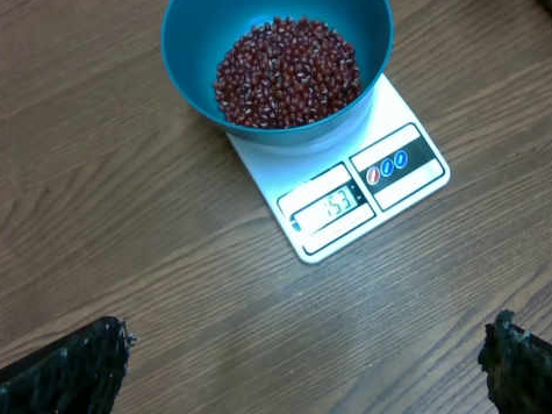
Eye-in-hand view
Please give the three-axis offset from the jaws to the blue bowl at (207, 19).
Getting the fingertips onto the blue bowl requires moving 3 in to the left, 3 in up and 11 in forward.

What forward advance puts the fingertips level with the white scale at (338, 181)?
Ignoring sideways offset, the white scale is ahead of the fingertips along the gripper's axis by 9 in.

Could you work out how far sideways the hand must move to line up with the white scale?
The lateral offset of the white scale from the gripper fingertips is 1 in to the right.

